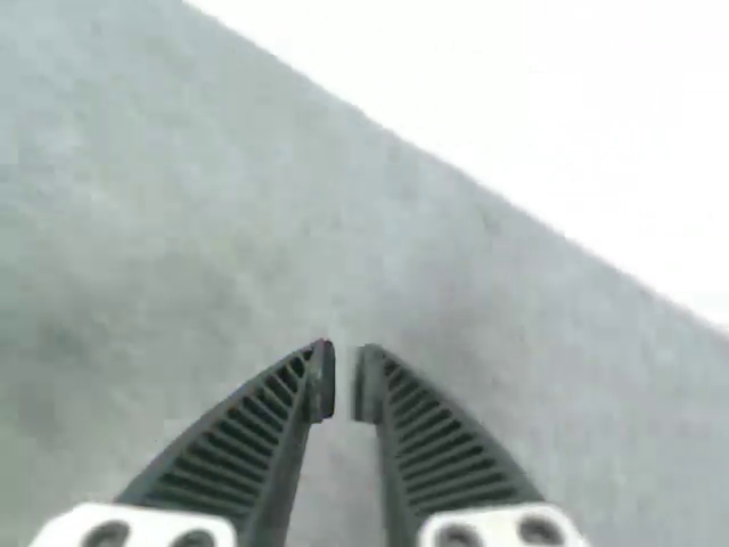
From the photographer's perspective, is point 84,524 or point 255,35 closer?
point 84,524

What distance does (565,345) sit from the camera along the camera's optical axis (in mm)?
404

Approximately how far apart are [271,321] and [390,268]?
3.72 inches

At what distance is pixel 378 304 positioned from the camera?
0.362 meters

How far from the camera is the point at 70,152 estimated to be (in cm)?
32.7

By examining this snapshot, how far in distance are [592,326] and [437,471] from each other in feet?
1.226

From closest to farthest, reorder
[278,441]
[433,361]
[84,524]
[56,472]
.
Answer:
[84,524] < [278,441] < [56,472] < [433,361]

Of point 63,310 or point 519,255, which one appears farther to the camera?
point 519,255

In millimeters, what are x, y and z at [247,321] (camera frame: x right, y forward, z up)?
(-70, 330, -34)

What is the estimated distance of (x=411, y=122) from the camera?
1.368 ft

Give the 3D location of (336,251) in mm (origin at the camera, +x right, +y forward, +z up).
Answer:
(-15, 363, 12)

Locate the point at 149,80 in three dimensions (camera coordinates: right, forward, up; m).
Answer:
(-0.144, 0.358, 0.129)

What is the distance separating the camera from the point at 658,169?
1.449ft

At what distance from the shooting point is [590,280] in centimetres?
43.2

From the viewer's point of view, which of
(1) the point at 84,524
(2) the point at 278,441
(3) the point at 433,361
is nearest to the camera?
(1) the point at 84,524

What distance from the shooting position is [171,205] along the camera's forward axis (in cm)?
33.5

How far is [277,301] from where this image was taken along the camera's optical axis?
0.339 m

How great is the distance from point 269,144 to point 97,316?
161 mm

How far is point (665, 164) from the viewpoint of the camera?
1.441 feet

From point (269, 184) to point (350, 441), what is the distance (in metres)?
0.181

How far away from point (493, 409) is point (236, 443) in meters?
0.305

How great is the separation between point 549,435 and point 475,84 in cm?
28.5
